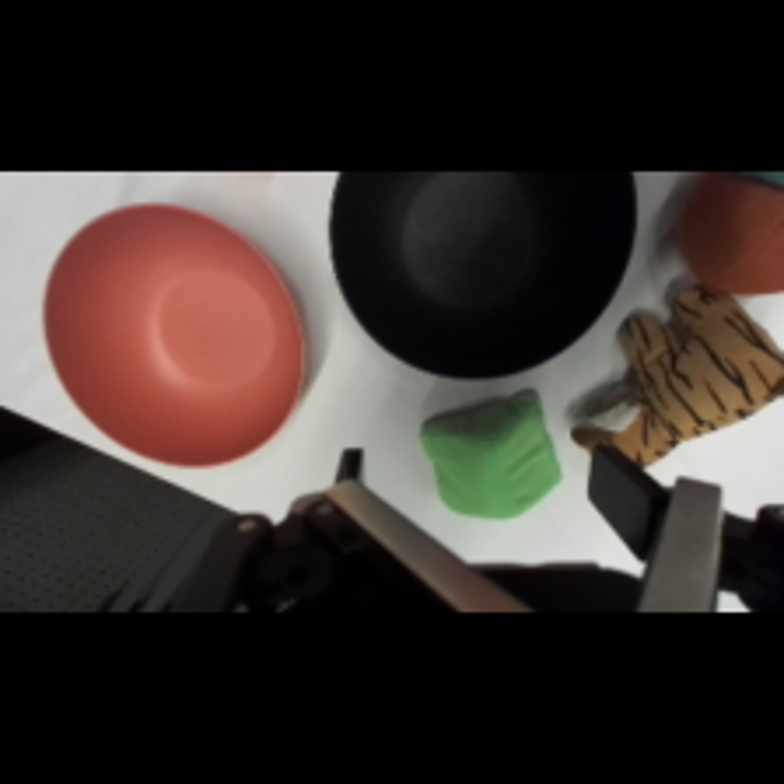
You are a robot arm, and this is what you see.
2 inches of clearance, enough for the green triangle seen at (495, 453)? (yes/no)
no
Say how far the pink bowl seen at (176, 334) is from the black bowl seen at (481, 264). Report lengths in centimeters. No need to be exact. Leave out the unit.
24
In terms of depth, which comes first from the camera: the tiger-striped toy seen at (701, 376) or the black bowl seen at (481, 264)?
tiger-striped toy
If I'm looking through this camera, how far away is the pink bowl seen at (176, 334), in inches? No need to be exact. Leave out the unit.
13
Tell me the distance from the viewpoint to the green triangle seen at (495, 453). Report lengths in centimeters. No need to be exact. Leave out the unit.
30
